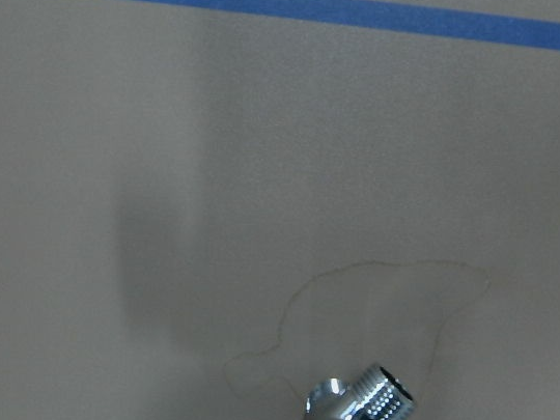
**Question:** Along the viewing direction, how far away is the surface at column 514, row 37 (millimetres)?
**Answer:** 177 mm

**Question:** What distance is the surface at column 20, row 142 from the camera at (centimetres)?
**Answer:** 18.9 cm

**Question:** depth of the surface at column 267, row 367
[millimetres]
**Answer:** 190 mm

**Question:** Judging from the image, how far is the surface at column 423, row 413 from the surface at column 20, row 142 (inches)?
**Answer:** 7.5 in

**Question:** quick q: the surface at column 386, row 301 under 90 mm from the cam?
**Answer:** No

